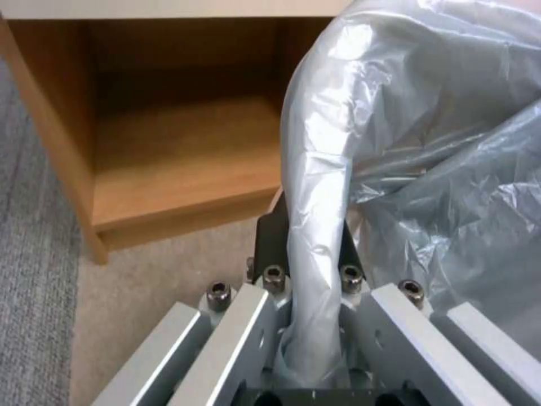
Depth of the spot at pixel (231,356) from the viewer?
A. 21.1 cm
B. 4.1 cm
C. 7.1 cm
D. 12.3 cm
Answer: C
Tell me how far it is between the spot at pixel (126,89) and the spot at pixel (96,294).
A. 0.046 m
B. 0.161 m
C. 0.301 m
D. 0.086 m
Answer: C
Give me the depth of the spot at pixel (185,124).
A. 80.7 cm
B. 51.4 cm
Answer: B
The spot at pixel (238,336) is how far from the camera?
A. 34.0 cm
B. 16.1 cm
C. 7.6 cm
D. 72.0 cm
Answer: C
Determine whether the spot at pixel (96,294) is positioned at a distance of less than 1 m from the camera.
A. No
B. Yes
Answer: B
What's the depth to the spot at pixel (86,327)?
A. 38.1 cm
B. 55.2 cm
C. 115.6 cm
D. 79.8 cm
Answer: A
